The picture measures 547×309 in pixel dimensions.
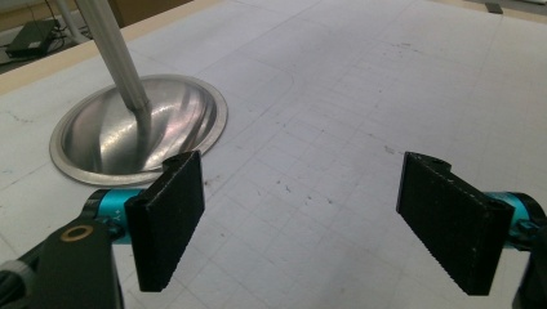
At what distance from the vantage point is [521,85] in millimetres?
297

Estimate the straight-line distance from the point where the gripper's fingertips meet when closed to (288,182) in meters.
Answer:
0.094

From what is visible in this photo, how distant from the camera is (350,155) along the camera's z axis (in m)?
0.225

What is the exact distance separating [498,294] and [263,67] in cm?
27.6

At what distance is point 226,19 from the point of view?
41.1 centimetres

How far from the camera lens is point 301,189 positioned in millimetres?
202

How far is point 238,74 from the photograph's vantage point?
30.9 cm

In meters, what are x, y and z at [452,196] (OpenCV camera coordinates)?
(0.049, 0.011, 0.076)

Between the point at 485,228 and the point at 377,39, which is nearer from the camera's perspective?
the point at 485,228

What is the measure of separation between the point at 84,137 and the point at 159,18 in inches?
10.52

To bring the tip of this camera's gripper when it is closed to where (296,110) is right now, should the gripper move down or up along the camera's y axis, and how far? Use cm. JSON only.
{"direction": "up", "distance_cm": 5.0}

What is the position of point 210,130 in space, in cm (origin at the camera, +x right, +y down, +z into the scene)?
(-5.4, -2.1, 24.1)

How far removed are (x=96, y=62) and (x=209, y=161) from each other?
0.221m

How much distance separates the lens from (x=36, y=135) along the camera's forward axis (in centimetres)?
24.0

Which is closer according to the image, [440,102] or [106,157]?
[106,157]

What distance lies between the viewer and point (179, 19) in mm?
411

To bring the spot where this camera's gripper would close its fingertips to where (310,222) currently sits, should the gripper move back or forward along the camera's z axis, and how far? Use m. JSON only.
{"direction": "forward", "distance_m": 0.071}

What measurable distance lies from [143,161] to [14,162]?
10.3 cm

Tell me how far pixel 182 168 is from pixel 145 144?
0.152 m

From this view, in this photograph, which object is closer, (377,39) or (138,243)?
(138,243)

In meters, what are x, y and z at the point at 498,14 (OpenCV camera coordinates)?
(0.346, -0.216, 0.428)

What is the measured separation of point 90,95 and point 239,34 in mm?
200

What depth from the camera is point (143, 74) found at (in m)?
0.307

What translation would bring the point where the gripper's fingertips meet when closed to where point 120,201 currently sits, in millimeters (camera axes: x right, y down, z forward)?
(-52, 5, -37)

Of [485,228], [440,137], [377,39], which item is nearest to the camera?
[485,228]

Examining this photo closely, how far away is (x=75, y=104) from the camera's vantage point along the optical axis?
0.270 meters

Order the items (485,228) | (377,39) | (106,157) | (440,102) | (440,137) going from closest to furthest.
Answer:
(485,228), (106,157), (440,137), (440,102), (377,39)
